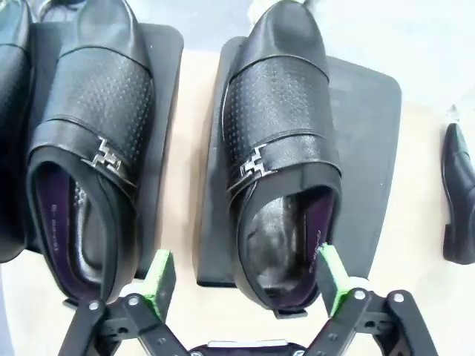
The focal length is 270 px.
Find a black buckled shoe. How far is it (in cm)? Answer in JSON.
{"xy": [284, 188], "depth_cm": 16.6}
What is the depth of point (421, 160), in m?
0.40
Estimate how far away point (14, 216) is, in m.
0.19
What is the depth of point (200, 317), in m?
0.32
